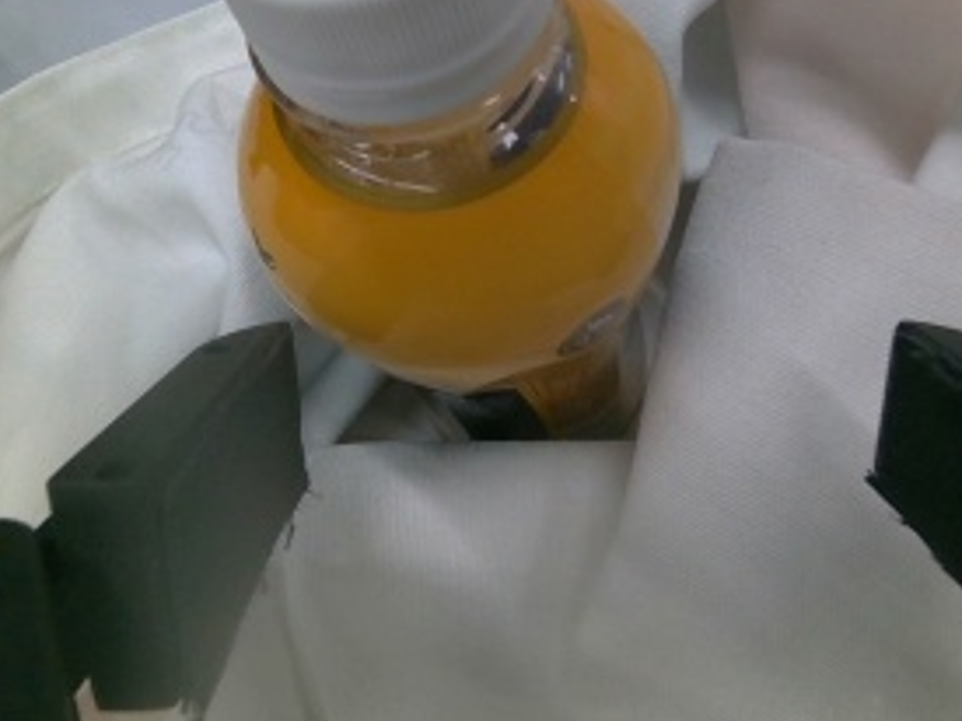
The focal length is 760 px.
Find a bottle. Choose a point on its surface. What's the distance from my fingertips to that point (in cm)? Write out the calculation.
Where the fingertips would meet: pixel (583, 372), depth ≈ 11.2 cm
Bottle: pixel (460, 152), depth ≈ 7.7 cm
Forward = object depth − fingertip depth = 7.7 − 11.2 = -3.5 cm
Right of the fingertips ≈ -1.5 cm
Down from the fingertips ≈ -2.5 cm
Straight-line distance = √(forward² + right² + down²) = √((-3.5)² + (-1.5)² + (-2.5)²) = 4.6 cm
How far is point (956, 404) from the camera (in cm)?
8.0
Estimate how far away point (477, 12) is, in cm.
6.2
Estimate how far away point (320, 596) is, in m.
0.12
